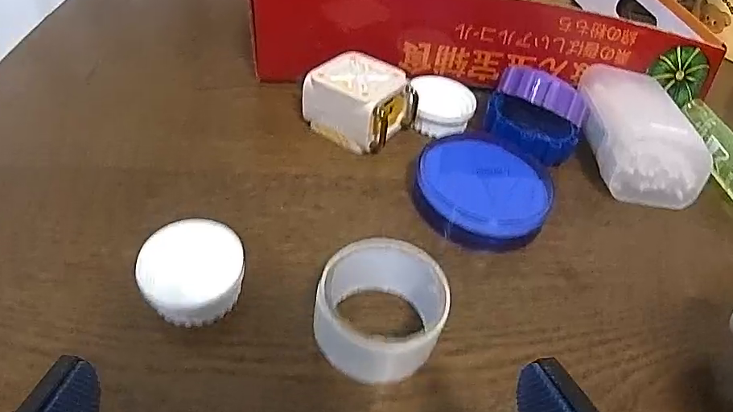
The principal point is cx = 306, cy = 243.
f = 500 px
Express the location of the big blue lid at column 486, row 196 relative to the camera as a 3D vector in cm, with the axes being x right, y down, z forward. [7.9, -0.8, 20.7]
